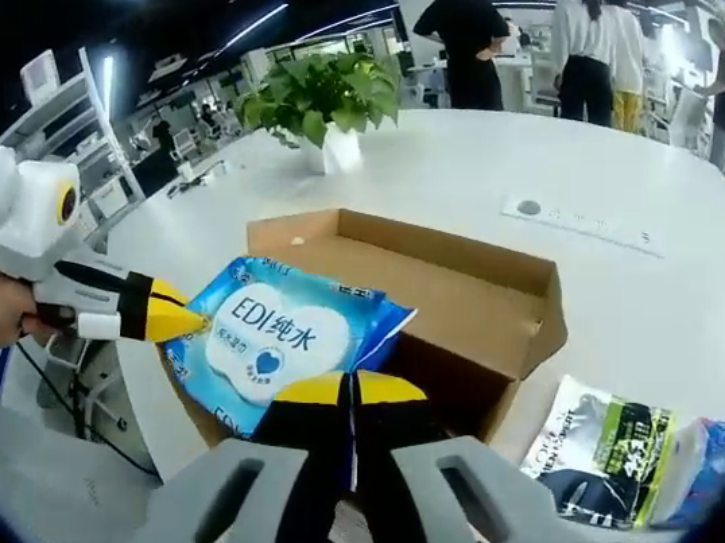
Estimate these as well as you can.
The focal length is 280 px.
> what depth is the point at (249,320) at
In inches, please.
It's roughly 6.8in from the lens.
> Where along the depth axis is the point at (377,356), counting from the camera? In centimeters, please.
Looks like 15.4cm.
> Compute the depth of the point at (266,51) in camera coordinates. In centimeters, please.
Looks like 453.3cm.
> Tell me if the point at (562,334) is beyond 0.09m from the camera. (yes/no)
yes
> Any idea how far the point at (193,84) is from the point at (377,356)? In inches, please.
Somewhere around 273.7in.
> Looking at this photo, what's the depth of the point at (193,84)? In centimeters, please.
The depth is 438.7cm.
